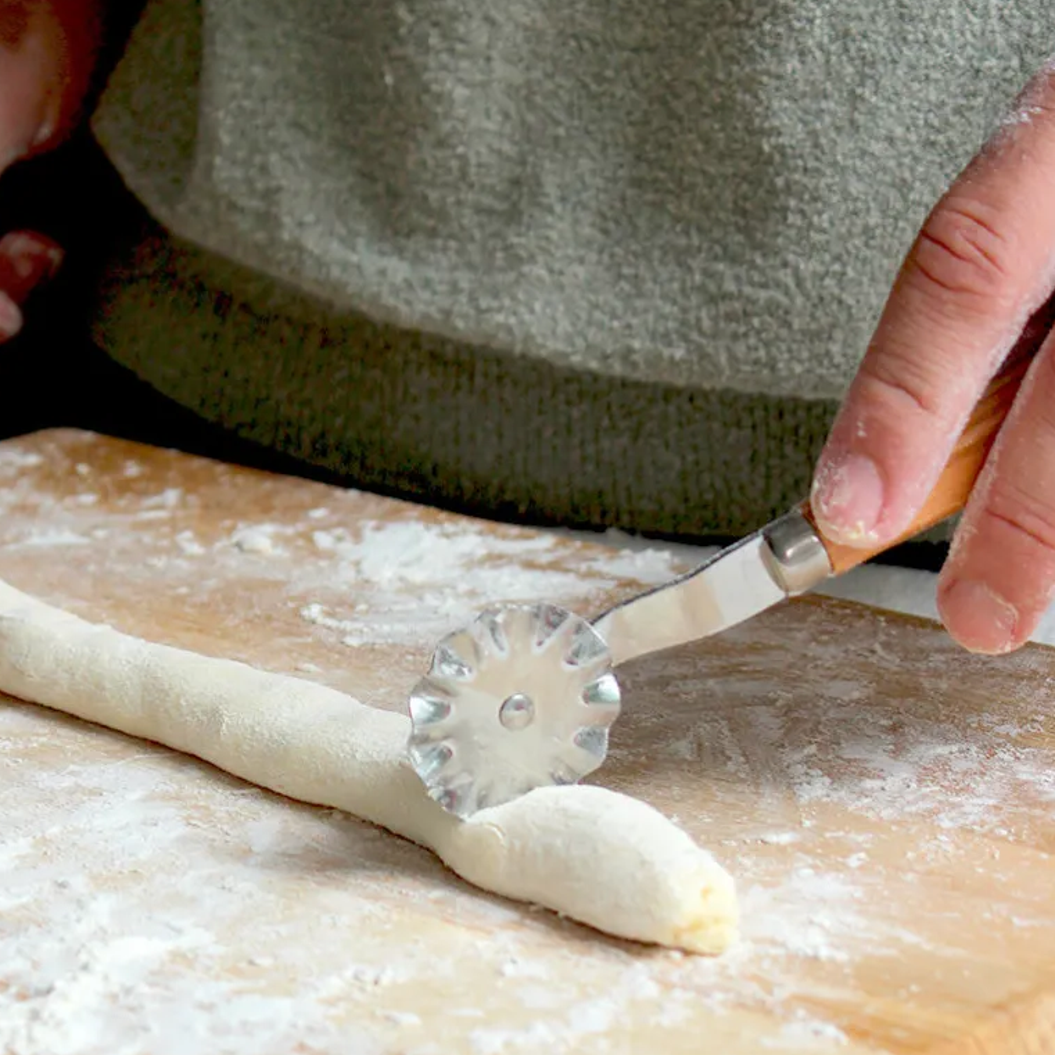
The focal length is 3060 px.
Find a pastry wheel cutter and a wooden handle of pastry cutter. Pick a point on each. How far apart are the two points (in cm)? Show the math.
Pastry wheel cutter: at (566, 661), depth ≈ 50.3 cm
Wooden handle of pastry cutter: at (955, 465), depth ≈ 50.9 cm
Offset in the image plane ≈ 7.3 cm
Depth offset = 50.9 - 50.3 = 0.6 cm
Total distance = sqrt(offset in the image plane^2 + depth offset^2) = sqrt(7.3^2 + 0.6^2) = 7.3 cm
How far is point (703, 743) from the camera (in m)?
0.546
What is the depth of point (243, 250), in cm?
69.9
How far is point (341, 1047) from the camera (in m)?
0.453
